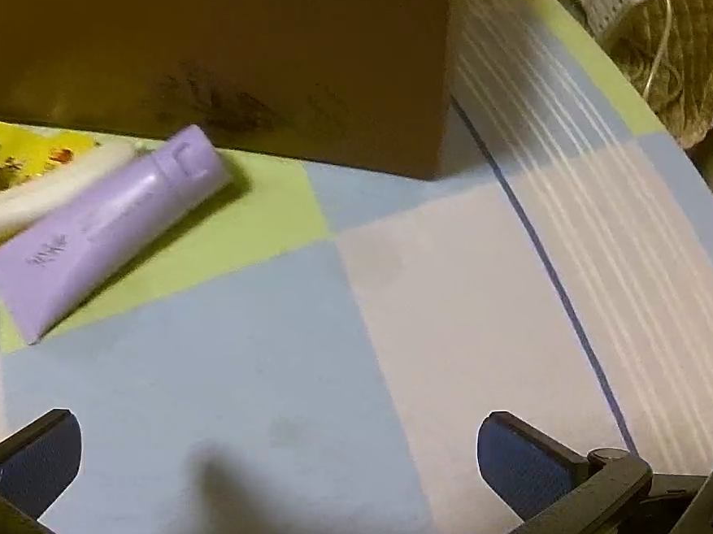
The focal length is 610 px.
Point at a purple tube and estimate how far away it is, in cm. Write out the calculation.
Position in the image: (44, 271)
Edge pixels: (80, 194), (132, 257)
Span in pixels = sqrt((132 - 80)^2 + (257 - 194)^2) = 82 px
Real span: about 3.4 cm
Distance = focal length * real span / span in pixels = 610 * 3.4 / 82 = 25.3 cm
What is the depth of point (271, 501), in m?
0.20
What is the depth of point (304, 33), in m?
0.19
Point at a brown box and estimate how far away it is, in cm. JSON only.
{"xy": [283, 36], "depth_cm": 19.0}
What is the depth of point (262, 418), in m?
0.21
